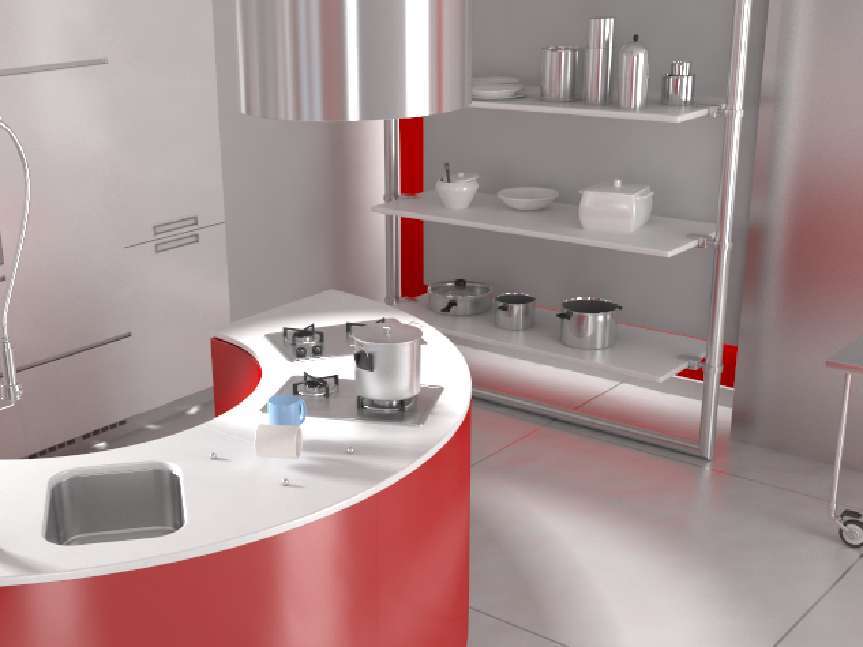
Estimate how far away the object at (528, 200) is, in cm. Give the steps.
Endpoints: (497, 195), (558, 195)
Actual size ≈ 27.4 cm
Size in the image = 558 − 497 = 61 px
Focal length ≈ 1210 px
Distance = focal length × actual size ÷ size in the image = 1210 × 27.4 ÷ 61 = 543.5 cm
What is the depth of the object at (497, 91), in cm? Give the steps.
Endpoints: (471, 91), (522, 91)
Actual size ≈ 21.4 cm
Size in the image = 522 − 471 = 51 px
Distance = focal length × actual size ÷ size in the image = 1210 × 21.4 ÷ 51 = 507.7 cm
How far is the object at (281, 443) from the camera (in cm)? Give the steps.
Endpoints: (254, 441), (301, 441)
Actual size ≈ 11.4 cm
Size in the image = 301 − 254 = 47 px
Distance = focal length × actual size ÷ size in the image = 1210 × 11.4 ÷ 47 = 293.5 cm
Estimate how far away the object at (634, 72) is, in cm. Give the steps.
Endpoints: (635, 34), (633, 110)
Actual size ≈ 29.2 cm
Size in the image = √((635 − 633)² + (110 − 34)²) = 76 px
Distance = focal length × actual size ÷ size in the image = 1210 × 29.2 ÷ 76 = 464.9 cm
